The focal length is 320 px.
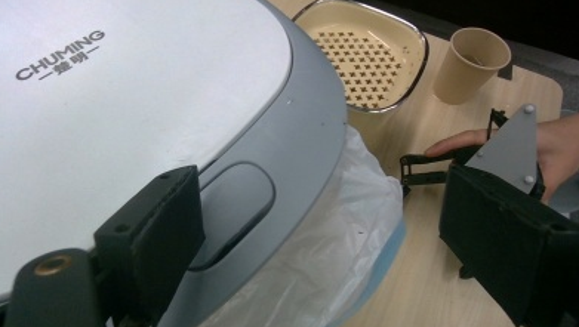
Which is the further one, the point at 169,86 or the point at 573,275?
the point at 169,86

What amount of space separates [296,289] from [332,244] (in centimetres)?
2.4

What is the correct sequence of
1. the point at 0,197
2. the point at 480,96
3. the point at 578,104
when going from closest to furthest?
the point at 0,197, the point at 480,96, the point at 578,104

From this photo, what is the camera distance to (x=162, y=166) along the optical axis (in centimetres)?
9.8

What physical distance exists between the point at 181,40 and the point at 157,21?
15mm

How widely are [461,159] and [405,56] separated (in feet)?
0.41

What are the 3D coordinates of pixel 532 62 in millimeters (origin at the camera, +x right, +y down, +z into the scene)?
(928, -385, 1214)

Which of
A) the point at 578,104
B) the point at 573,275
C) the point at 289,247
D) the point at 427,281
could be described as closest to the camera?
the point at 573,275

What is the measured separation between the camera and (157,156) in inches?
3.92

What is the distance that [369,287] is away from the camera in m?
0.17

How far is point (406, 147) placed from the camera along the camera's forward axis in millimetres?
420

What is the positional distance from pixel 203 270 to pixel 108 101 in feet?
0.21

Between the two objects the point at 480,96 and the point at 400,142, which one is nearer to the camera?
the point at 400,142

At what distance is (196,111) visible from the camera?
12.6 centimetres

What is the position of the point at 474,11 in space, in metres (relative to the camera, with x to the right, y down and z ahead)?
(0.654, -0.538, 1.122)

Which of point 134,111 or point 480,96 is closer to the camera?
point 134,111

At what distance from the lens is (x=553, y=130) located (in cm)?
31.1

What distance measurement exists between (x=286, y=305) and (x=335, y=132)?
7.2cm

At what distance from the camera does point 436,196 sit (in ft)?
1.27

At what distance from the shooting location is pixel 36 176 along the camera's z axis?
95 millimetres

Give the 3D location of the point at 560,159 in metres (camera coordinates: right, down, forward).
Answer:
(0.258, -0.004, 0.302)

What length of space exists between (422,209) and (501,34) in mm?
1129

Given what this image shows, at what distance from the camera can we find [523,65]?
4.048 feet
